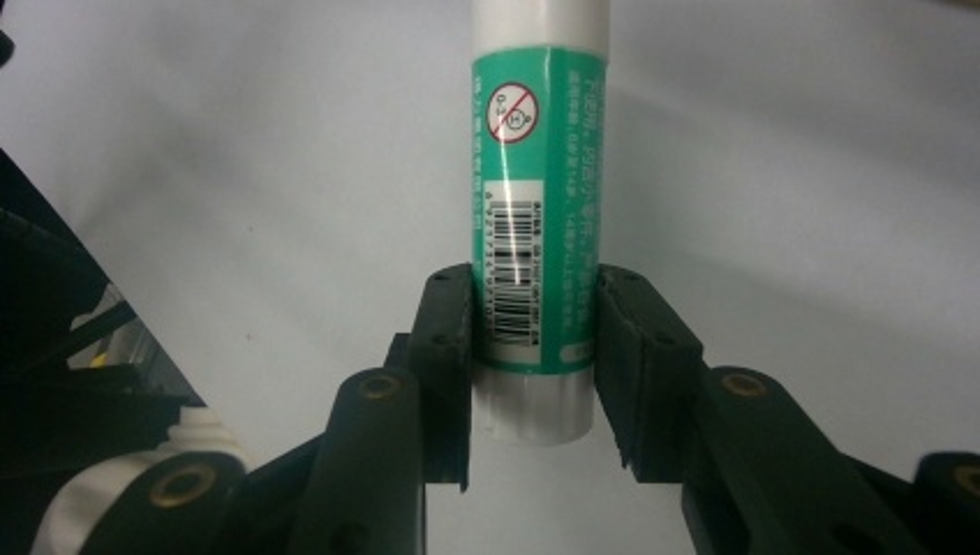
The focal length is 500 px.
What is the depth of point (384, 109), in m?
0.165
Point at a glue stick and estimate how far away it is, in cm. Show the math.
Pixel: (539, 38)
Opposite edges: (475, 219), (598, 222)
Apparent span = sqrt((598 - 475)^2 + (222 - 219)^2) = 123 px
True span ≈ 2.1 cm
Depth = focal length * true span / apparent span = 500 * 2.1 / 123 = 8.5 cm
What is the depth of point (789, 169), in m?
0.108
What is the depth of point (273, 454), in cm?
18.3
